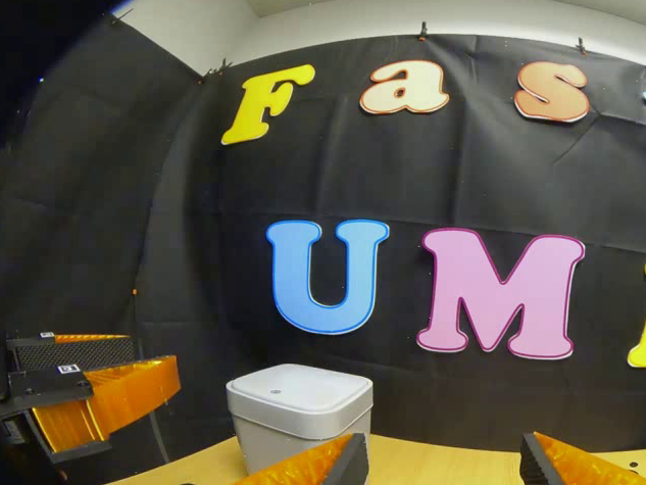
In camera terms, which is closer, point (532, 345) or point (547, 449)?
point (547, 449)

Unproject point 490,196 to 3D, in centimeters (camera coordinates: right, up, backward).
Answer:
(34.1, 12.1, -62.2)

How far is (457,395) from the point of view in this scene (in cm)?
62.7

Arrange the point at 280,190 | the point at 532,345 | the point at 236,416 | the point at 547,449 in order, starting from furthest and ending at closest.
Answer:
the point at 280,190 → the point at 532,345 → the point at 236,416 → the point at 547,449

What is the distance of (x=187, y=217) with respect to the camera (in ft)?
2.928

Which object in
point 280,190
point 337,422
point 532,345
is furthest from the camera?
point 280,190

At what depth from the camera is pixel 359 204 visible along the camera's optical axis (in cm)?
75.1

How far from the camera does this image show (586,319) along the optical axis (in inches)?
19.51

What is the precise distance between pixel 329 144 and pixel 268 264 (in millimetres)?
369

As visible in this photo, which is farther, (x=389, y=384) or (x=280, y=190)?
(x=280, y=190)

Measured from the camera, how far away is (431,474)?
0.531m

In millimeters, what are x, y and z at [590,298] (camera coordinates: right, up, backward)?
(536, -113, -496)

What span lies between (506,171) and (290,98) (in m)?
0.633

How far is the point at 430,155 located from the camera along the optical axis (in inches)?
27.44

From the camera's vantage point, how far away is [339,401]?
1.373ft

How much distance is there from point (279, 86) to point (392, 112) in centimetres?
39.5

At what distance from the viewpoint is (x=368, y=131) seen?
77.4 cm

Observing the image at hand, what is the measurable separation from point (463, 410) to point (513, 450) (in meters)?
0.203

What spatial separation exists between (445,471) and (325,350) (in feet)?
1.460

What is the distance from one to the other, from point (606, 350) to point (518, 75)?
815 mm

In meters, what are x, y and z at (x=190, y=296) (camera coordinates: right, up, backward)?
(-0.388, -0.150, -0.877)

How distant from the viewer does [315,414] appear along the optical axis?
383mm

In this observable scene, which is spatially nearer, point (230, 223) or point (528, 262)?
point (528, 262)
